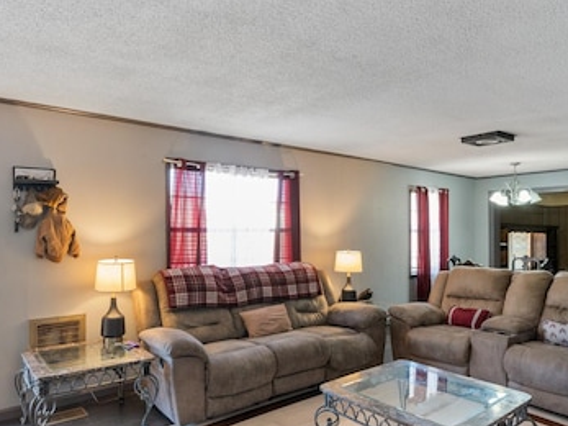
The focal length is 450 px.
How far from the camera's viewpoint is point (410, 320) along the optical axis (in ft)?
14.5

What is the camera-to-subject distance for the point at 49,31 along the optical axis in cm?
229

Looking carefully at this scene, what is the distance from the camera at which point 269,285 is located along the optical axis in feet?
14.3

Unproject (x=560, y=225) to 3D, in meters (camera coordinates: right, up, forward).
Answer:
(5.57, -0.28, 9.37)

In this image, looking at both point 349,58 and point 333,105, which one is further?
point 333,105

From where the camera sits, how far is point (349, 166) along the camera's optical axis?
5909 mm

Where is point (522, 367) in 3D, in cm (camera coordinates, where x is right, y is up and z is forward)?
(184, -120, 348)

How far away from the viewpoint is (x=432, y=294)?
5053 millimetres

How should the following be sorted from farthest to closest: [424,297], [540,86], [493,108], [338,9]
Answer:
[424,297], [493,108], [540,86], [338,9]

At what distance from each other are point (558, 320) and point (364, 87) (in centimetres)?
269

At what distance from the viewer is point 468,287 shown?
15.6 feet

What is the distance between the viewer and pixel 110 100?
343cm

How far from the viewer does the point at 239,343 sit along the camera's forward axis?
3614mm

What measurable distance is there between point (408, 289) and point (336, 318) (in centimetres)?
269

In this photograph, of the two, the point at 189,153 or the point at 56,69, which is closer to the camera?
the point at 56,69

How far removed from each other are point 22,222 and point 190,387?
1.78 m

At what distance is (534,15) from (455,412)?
80.5 inches

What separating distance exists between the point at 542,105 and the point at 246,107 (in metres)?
2.30

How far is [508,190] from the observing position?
697 cm

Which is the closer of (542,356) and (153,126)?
(542,356)

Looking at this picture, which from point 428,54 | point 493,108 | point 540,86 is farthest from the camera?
point 493,108

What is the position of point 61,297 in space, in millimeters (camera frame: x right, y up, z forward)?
(-1787, -681, 3520)

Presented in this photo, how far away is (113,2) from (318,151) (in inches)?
145
